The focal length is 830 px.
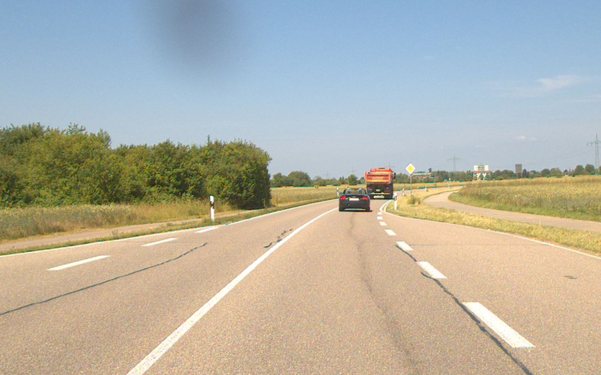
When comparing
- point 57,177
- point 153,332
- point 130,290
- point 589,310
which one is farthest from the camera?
point 57,177

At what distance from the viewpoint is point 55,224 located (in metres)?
38.1

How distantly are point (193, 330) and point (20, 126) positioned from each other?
7409 cm

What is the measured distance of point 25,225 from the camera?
36124 mm

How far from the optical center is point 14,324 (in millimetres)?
9203

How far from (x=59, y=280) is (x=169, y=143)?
51947 mm

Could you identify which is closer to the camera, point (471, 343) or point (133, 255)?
point (471, 343)

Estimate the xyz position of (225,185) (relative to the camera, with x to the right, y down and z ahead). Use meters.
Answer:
(-6.27, -0.14, 69.94)

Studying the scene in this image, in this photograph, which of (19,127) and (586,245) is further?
(19,127)

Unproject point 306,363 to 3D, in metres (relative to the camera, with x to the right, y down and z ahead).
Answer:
(0.05, 1.45, 7.12)

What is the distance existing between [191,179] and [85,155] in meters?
8.82

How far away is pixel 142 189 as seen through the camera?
60.0m

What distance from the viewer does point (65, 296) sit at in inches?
449

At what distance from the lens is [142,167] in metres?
63.0

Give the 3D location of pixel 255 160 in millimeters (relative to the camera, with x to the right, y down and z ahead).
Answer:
(-4016, -2285, 74230)

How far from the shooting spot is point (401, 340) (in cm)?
817

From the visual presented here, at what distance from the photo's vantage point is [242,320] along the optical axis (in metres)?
9.41

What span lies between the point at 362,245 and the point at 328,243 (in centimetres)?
126

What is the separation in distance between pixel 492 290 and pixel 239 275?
4.32 metres

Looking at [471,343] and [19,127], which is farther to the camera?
[19,127]

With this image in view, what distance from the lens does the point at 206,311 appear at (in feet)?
33.1

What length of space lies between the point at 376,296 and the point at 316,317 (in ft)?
6.87

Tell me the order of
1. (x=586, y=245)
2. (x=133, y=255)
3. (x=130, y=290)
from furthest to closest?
1. (x=586, y=245)
2. (x=133, y=255)
3. (x=130, y=290)
